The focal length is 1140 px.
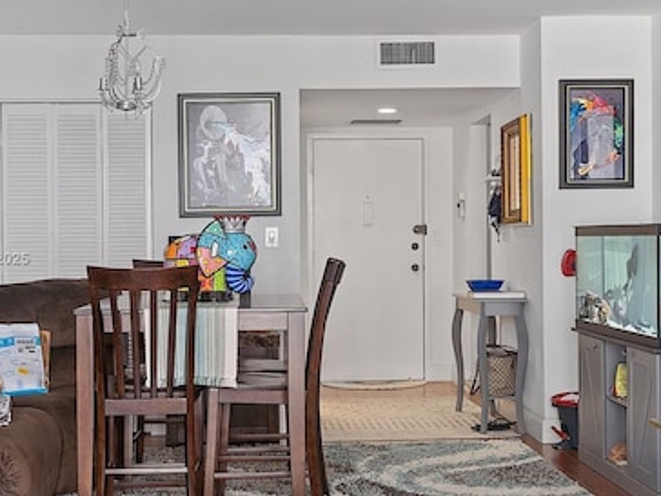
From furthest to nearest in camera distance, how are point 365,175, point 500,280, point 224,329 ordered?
point 365,175, point 500,280, point 224,329

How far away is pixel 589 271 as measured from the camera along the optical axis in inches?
219

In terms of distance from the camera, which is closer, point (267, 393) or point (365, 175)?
point (267, 393)

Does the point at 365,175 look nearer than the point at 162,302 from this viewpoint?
No

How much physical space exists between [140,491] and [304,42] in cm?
294

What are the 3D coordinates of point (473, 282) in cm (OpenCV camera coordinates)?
(86, 21, 687)

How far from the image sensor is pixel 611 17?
6267mm

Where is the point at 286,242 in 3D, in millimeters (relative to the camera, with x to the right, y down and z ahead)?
(-262, -32, 6775)

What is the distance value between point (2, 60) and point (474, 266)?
3.67 m

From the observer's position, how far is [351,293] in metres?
9.11

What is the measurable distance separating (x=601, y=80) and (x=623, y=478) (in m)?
2.32

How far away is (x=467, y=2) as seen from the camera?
19.2 feet

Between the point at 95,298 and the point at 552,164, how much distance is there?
3.16 m

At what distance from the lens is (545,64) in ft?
20.6

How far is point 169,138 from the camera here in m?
6.74

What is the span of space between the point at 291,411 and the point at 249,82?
299 centimetres

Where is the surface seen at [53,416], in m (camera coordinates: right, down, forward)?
(-1.15, 0.70, 4.78)

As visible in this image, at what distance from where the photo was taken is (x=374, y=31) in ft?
21.8

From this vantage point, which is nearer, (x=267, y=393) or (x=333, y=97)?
(x=267, y=393)

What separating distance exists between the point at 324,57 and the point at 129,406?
3217 millimetres

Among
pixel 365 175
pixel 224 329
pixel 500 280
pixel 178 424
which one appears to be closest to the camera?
pixel 224 329

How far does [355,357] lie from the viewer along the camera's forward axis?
914 centimetres

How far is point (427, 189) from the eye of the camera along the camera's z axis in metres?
9.15
